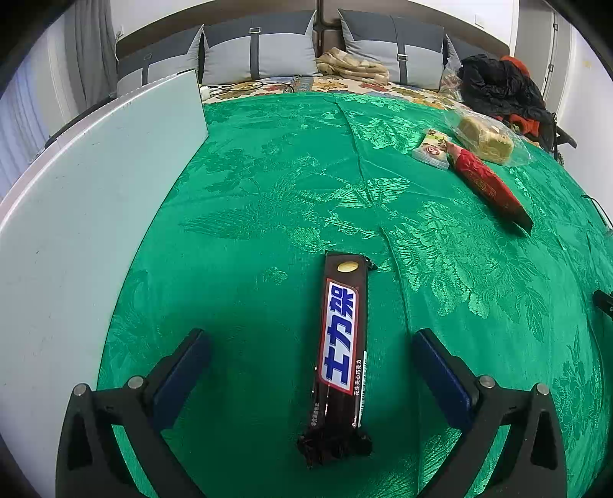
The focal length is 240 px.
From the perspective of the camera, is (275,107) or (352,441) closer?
(352,441)

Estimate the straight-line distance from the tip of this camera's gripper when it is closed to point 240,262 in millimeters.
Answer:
55

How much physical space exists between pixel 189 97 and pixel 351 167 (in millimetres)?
196

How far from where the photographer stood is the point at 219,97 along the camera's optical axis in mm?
649

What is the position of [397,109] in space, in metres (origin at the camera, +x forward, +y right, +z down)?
(0.326, 0.152, -0.266)

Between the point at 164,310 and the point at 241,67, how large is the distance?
3.691 feet

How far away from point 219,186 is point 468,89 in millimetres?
1260

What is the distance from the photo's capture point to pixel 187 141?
207mm

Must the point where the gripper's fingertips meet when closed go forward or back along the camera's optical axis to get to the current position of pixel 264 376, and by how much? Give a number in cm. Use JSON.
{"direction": "back", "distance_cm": 3.0}

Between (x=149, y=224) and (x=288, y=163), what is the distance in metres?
0.135

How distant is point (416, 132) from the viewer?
0.267 metres

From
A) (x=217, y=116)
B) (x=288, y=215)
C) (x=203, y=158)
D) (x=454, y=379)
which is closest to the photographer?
(x=454, y=379)

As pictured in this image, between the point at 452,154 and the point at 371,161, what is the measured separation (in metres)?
0.095

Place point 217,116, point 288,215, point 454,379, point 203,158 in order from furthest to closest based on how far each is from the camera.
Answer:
point 217,116 > point 203,158 > point 288,215 > point 454,379

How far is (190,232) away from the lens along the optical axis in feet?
0.510

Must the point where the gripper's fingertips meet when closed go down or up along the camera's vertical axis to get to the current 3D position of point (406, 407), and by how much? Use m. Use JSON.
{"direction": "down", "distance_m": 0.033}

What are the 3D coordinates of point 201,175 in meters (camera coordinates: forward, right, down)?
(0.201, -0.105, -0.085)

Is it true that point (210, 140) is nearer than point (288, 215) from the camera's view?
No

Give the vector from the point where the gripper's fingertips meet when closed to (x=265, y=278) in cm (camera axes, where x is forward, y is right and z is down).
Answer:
(0.2, -2.5, -2.6)

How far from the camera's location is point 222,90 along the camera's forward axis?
72.0cm

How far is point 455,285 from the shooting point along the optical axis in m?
0.128

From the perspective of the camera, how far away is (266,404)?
93 mm

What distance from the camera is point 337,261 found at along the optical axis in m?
0.120

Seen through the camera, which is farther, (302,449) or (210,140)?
(210,140)

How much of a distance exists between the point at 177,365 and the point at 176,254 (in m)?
0.092

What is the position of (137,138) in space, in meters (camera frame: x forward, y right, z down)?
(0.125, -0.131, -0.095)

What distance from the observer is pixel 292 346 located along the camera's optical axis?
0.110 m
